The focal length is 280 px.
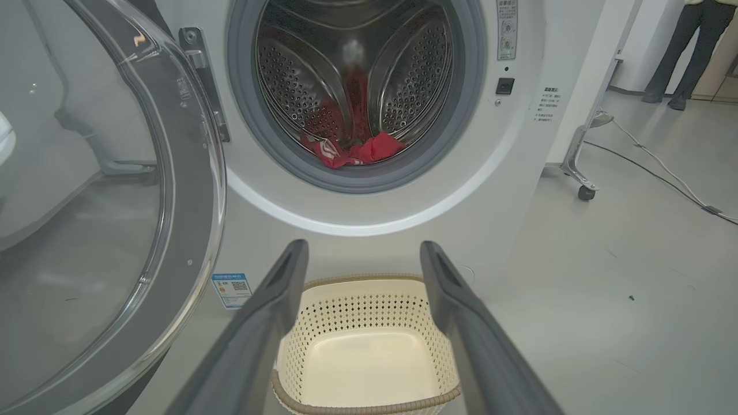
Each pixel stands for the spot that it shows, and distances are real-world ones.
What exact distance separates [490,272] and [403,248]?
208 millimetres

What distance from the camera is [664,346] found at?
1.865 feet

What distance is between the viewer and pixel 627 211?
981 millimetres

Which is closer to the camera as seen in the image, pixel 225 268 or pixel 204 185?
pixel 204 185

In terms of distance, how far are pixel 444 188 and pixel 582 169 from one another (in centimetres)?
119.2

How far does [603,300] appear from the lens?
66.8cm

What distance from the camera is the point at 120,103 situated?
216 millimetres

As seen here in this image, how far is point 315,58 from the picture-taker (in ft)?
2.16

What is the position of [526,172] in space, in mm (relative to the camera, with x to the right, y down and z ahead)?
(251, -83, 436)

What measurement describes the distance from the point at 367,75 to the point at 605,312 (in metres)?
0.80

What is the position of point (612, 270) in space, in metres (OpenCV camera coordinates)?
(0.679, 0.126, 0.751)

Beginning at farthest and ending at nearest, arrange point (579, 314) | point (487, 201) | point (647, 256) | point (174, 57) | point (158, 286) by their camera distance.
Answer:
point (647, 256)
point (579, 314)
point (487, 201)
point (158, 286)
point (174, 57)

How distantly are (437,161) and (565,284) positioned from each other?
21.72 inches

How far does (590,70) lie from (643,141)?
3.519 feet

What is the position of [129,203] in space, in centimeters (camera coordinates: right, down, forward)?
(-20.9, -1.9, 24.0)

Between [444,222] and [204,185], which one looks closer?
[204,185]

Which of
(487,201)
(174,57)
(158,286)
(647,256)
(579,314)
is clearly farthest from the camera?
(647,256)

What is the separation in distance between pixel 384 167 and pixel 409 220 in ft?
0.34

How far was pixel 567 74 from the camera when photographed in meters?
0.35

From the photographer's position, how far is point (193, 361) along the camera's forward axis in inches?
20.65

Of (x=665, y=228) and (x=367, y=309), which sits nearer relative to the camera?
(x=367, y=309)

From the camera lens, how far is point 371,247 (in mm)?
505

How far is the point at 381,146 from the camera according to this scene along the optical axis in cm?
48.3
